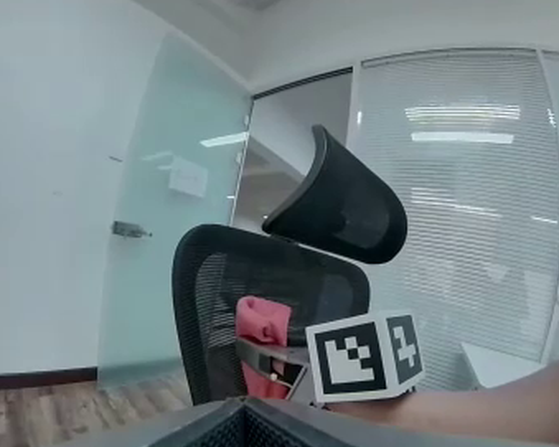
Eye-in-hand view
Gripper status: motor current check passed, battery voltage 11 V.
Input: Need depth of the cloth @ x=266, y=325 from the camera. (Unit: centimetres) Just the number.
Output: 27.5
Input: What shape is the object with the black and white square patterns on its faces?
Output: A cube or box shape
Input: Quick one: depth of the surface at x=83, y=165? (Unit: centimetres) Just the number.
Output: 109.8
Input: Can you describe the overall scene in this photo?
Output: The photo shows an indoor room with white walls, an open frosted glass door and a glass panel with blinds. A black mesh office chair with a headrest stands in the middle, with a pink cloth in front of it. Someone's arm reaches in from the right near a box covered in black and white markers.
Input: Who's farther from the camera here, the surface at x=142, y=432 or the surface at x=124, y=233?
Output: surface at x=124, y=233
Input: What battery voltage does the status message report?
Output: 11 V
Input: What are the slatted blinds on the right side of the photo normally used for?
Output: They are used to block light and give privacy at a window or glass wall.
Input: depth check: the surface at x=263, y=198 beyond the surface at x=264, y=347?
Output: yes
